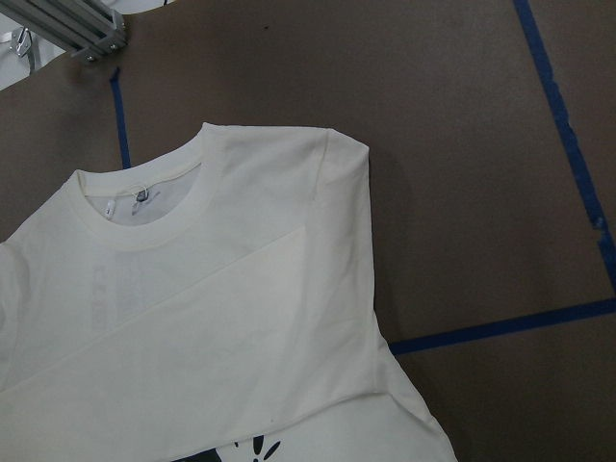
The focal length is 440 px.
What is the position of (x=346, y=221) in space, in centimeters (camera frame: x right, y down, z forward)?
(3.2, -0.7, 37.7)

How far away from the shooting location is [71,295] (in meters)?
0.476

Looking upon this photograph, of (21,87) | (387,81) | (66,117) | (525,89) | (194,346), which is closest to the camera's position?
(525,89)

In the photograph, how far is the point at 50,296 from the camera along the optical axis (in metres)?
0.486

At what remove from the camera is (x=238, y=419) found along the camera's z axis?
38.9 centimetres

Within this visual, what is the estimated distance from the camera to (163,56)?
1.568ft

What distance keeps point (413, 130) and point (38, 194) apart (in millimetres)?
426

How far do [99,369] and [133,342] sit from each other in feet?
0.160

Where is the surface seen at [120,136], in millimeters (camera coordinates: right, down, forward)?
(-205, -102, 484)

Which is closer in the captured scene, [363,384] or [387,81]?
[363,384]

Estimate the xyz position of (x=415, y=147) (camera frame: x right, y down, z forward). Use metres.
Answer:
(0.089, -0.068, 0.372)

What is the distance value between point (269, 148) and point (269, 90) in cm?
5.8

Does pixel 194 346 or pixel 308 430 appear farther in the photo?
pixel 194 346

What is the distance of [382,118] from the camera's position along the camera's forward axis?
385 mm

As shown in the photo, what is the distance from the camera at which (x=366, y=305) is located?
365mm

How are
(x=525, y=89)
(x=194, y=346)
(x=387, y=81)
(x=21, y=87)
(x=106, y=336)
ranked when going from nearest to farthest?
(x=525, y=89) → (x=387, y=81) → (x=194, y=346) → (x=106, y=336) → (x=21, y=87)

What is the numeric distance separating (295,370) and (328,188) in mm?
158

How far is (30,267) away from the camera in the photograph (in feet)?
1.649

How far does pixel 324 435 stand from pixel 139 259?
9.76 inches

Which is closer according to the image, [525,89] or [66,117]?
[525,89]

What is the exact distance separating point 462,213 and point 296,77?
0.649 ft

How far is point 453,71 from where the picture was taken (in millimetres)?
369

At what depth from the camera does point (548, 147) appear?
1.106ft
